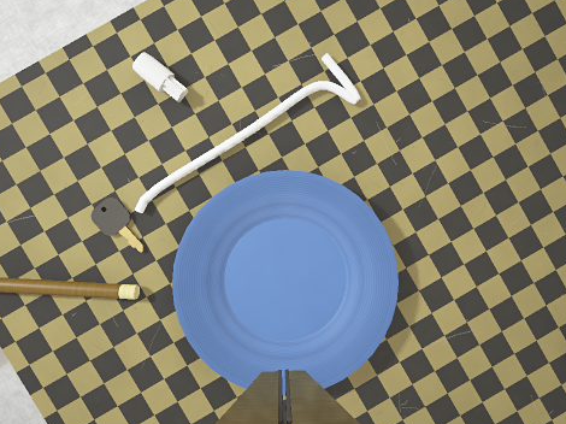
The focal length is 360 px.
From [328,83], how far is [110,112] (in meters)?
0.170

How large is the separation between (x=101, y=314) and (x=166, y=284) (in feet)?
0.182

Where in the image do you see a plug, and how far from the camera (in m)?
(159, 76), 0.262 m

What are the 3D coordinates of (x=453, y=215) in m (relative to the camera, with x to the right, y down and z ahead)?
(0.136, 0.002, 0.286)

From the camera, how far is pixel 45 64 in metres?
0.271

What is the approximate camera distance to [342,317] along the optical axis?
0.914 ft

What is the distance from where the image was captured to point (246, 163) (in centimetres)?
27.9

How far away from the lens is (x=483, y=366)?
29.1 centimetres

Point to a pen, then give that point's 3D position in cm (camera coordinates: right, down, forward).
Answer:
(57, 288), at (-16.9, 5.7, 26.6)

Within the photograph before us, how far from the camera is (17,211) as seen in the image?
27.4 cm

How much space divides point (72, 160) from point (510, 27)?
36.0 centimetres

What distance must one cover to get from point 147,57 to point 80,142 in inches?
3.31

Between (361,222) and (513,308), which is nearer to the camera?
(361,222)

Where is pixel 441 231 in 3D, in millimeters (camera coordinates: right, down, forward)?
(127, 16, 286)

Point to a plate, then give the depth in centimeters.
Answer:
(284, 278), 27.9 centimeters

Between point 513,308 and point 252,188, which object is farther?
point 513,308

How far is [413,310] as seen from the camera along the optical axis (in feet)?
0.942

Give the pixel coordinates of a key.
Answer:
(116, 221)

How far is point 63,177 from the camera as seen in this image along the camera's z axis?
0.274 m

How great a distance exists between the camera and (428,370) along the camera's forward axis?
28.9cm
